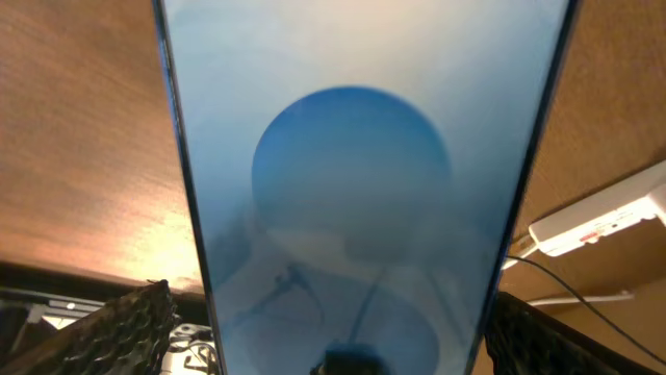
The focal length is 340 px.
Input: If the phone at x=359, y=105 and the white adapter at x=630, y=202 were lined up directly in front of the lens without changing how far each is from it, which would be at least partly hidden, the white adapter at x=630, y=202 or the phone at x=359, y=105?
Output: the white adapter
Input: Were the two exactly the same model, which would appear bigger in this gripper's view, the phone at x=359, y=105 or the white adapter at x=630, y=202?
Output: the phone
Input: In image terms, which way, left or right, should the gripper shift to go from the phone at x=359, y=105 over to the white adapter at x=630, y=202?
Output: right
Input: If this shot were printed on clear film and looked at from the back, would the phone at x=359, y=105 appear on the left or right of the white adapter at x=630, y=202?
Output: right
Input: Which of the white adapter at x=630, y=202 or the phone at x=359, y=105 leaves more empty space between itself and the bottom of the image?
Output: the phone
